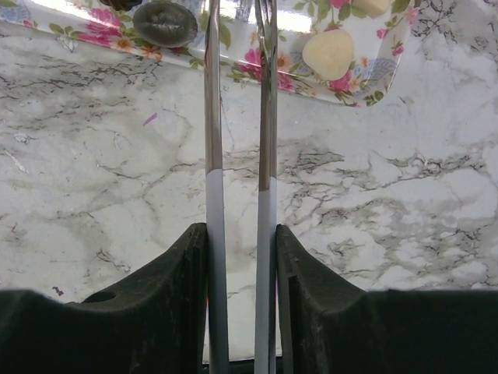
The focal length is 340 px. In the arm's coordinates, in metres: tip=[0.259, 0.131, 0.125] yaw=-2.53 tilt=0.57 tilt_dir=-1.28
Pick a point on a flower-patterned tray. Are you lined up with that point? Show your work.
Flower-patterned tray: pixel (79, 19)
Where the gripper would land: (218, 166)
Offset right in the picture ≈ -0.079 m
Offset up in the picture ≈ 0.098 m
Picture right, in the arm's axes = (cos(yaw), sin(yaw)) = (cos(-2.53), sin(-2.53)) = (-0.819, -0.574)
Picture up, in the arm's axes = (-sin(yaw), cos(yaw)) = (0.574, -0.819)
Move = offset right × picture right + offset up × picture up = -0.079 × (-0.819, -0.574) + 0.098 × (0.574, -0.819) = (0.121, -0.035) m
Target = tip + move = (0.259, 0.131) + (0.121, -0.035) = (0.380, 0.096) m
Distance to move = √(0.121² + (-0.035)²) = 0.126 m
Lined up (within 0.02 m)? 0.126 ≥ 0.02, so no
